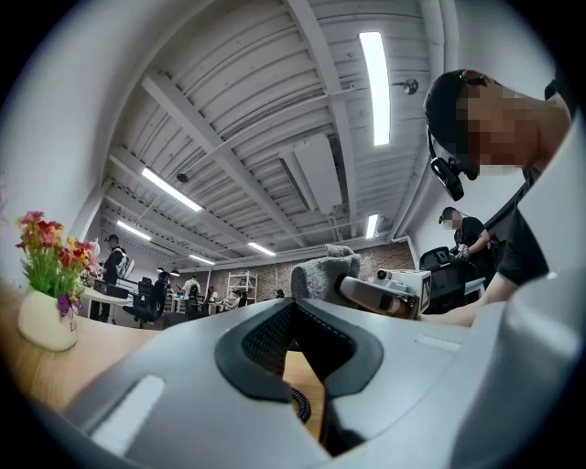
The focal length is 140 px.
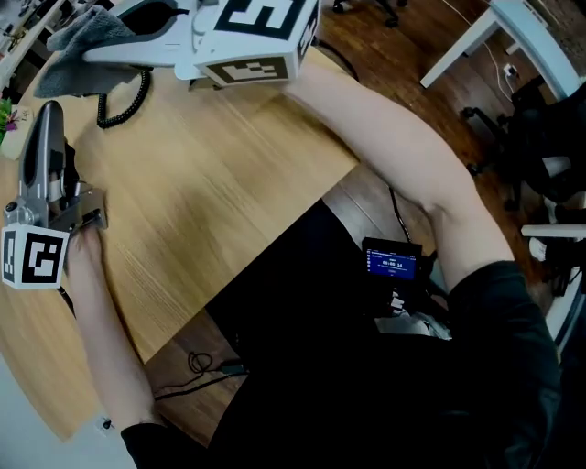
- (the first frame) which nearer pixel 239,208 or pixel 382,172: pixel 382,172
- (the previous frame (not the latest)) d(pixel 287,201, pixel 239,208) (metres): 1.23
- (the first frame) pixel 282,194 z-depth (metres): 2.96
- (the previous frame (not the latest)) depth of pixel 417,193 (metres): 2.25
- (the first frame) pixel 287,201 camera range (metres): 3.18
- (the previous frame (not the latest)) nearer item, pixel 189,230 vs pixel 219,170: pixel 219,170
